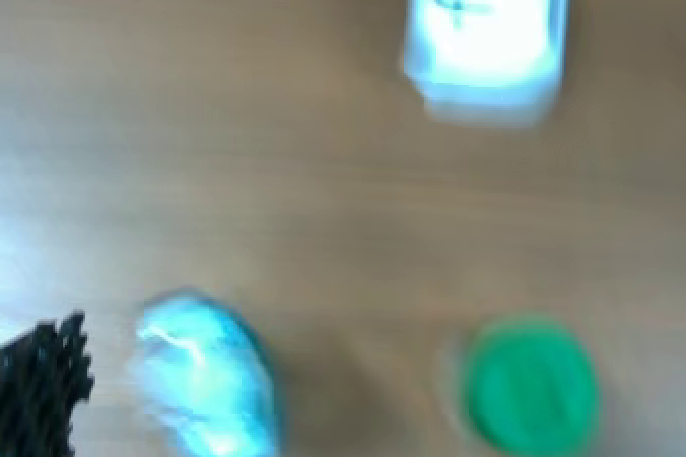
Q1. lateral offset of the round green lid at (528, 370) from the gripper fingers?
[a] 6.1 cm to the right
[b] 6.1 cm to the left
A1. a

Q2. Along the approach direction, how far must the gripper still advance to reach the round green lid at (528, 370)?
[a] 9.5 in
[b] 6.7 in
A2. b

